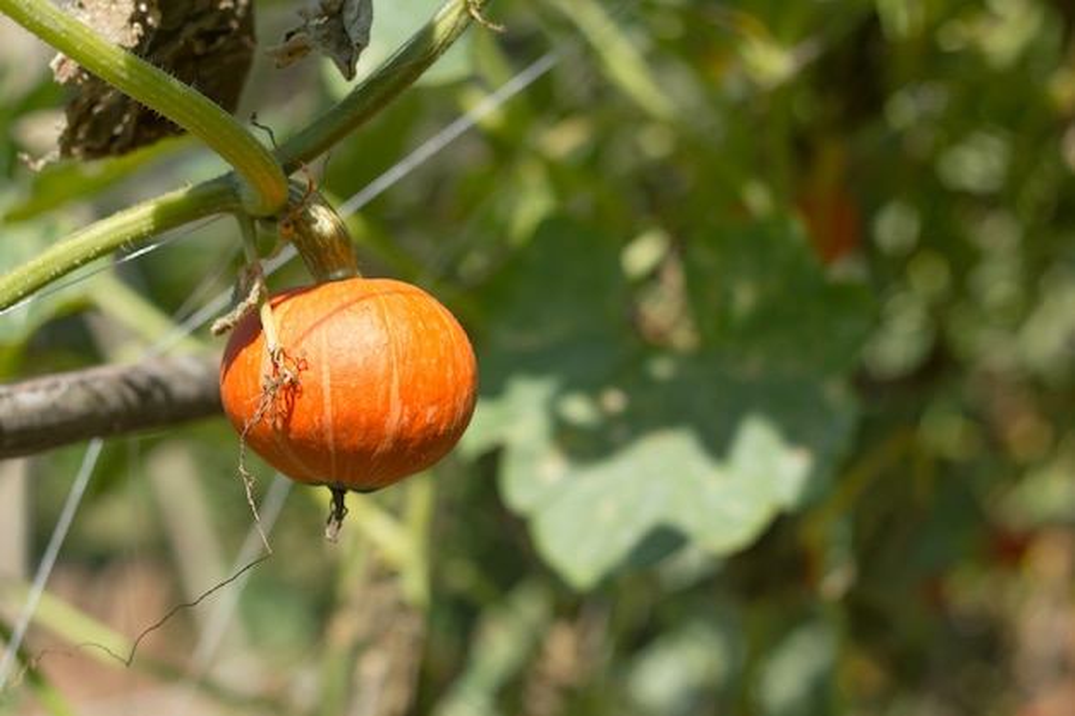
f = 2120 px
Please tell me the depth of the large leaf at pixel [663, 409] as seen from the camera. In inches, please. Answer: about 58.7in
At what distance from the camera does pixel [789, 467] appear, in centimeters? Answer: about 145.8cm
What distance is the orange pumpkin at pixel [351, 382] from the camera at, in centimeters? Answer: about 91.0cm
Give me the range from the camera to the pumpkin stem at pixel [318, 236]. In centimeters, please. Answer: about 95.3cm
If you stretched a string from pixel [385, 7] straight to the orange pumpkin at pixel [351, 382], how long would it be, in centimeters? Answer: about 40.6cm
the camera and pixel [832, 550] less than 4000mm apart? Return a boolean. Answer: true
